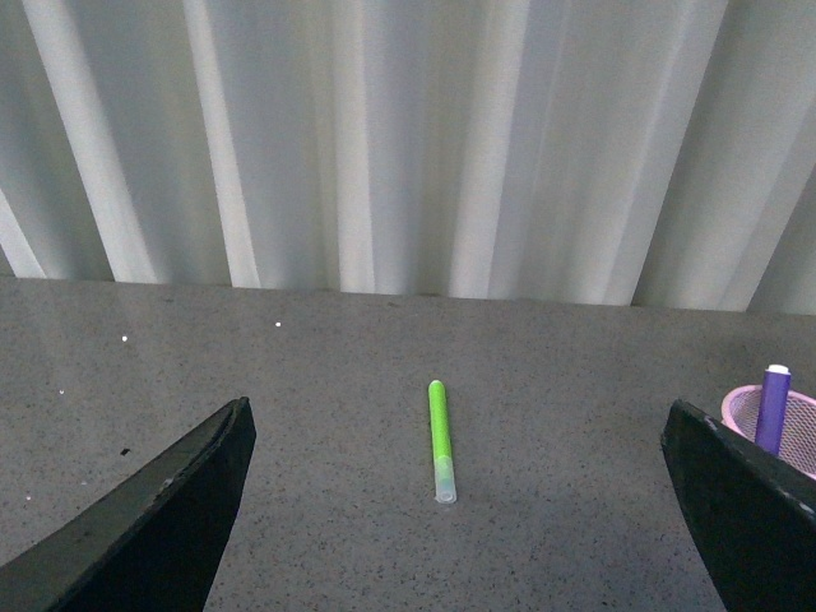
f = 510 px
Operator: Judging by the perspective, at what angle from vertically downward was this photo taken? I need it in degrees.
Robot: 59 degrees.
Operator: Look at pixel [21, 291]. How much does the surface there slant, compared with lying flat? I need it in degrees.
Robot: 0 degrees.
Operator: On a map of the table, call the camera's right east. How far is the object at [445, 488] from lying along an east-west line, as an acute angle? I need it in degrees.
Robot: 89 degrees.
